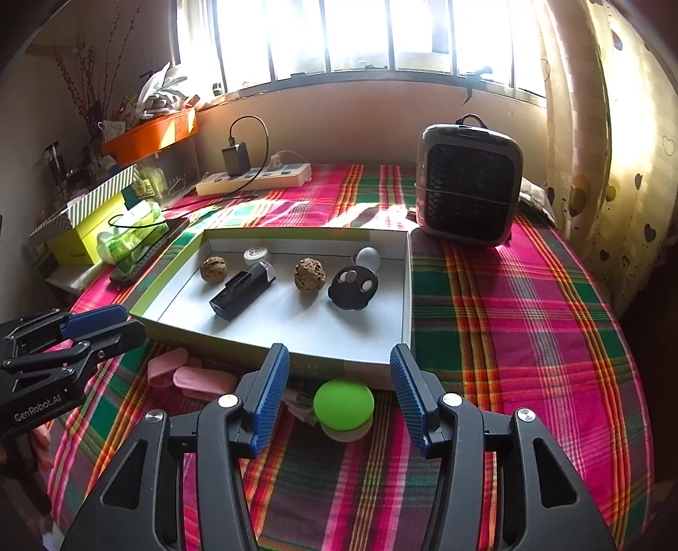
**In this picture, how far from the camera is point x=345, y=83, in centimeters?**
44.3

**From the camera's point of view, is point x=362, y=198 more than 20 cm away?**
Yes.

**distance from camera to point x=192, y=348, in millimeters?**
189

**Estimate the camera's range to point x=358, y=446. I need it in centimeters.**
13.7

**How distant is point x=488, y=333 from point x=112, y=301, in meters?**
0.440

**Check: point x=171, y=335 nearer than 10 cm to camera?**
No.

